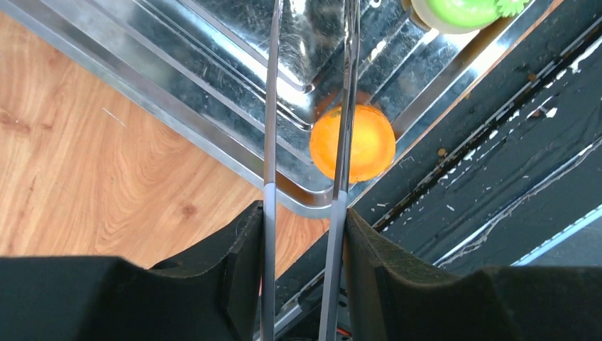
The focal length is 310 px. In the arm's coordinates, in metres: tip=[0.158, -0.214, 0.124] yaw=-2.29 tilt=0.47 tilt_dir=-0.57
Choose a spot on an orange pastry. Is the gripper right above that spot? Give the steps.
Orange pastry: pixel (370, 142)
Spot straight below the gripper: (316, 153)
Gap right in the image ≈ 0.039 m
Gap up in the image ≈ 0.009 m
Image right, in the arm's axes = (cos(yaw), sin(yaw)) = (cos(-2.29), sin(-2.29)) = (-0.659, -0.752)
Image up, in the arm's axes = (-sin(yaw), cos(yaw)) = (0.752, -0.659)
Move = gap right × image right + gap up × image up = 0.039 × (-0.659, -0.752) + 0.009 × (0.752, -0.659) = (-0.019, -0.035) m
New position = tip + move = (0.158, -0.214) + (-0.019, -0.035) = (0.139, -0.249) m
Distance to move = √((-0.019)² + (-0.035)²) = 0.040 m
Lined up (within 0.02 m)? 0.040 ≥ 0.02, so no
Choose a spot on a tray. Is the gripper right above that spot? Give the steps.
Tray: pixel (213, 114)
Spot straight below the gripper: (316, 153)
Gap right in the image ≈ -0.086 m
Gap up in the image ≈ 0.021 m
Image right, in the arm's axes = (cos(yaw), sin(yaw)) = (cos(-2.29), sin(-2.29)) = (-0.659, -0.752)
Image up, in the arm's axes = (-sin(yaw), cos(yaw)) = (0.752, -0.659)
Move = gap right × image right + gap up × image up = -0.086 × (-0.659, -0.752) + 0.021 × (0.752, -0.659) = (0.072, 0.051) m
New position = tip + move = (0.158, -0.214) + (0.072, 0.051) = (0.230, -0.163) m
Distance to move = √(0.072² + 0.051²) = 0.088 m
Lined up (within 0.02 m)? 0.088 ≥ 0.02, so no
